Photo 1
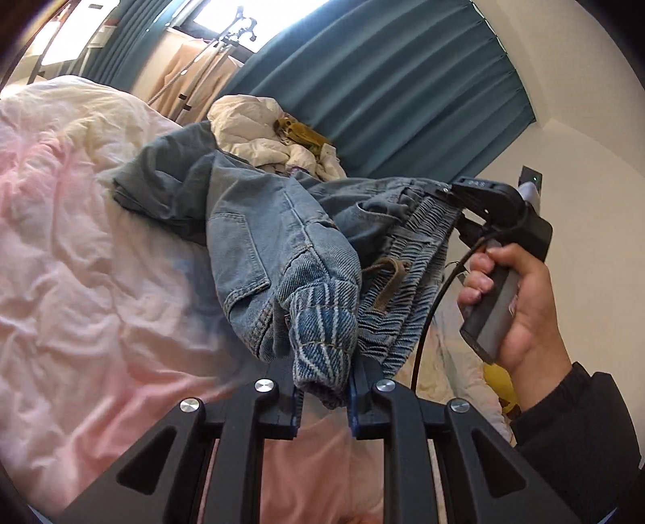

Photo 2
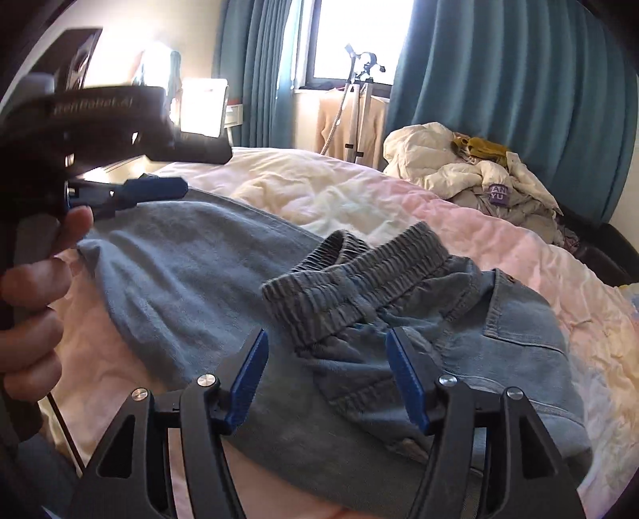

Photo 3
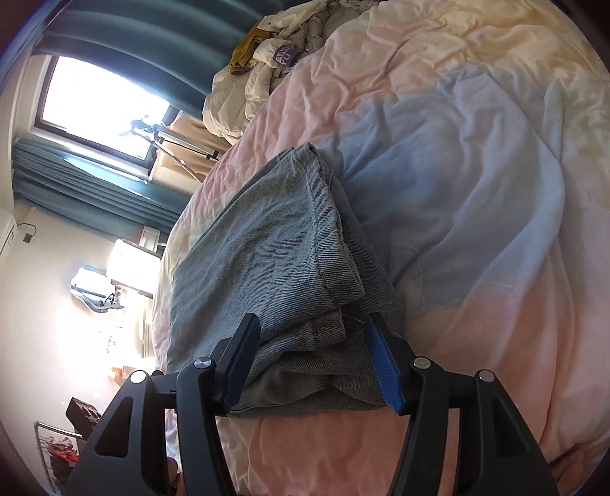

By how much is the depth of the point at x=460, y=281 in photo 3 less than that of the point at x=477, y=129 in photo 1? 1.23 metres
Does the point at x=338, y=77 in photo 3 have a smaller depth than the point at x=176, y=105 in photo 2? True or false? true
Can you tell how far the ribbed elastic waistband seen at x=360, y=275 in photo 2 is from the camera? 0.18 metres
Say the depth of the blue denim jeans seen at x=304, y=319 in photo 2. 0.16 metres
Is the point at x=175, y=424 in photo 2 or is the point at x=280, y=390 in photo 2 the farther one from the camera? the point at x=280, y=390 in photo 2
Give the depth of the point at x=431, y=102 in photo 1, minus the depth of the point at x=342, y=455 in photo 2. 1.11 metres
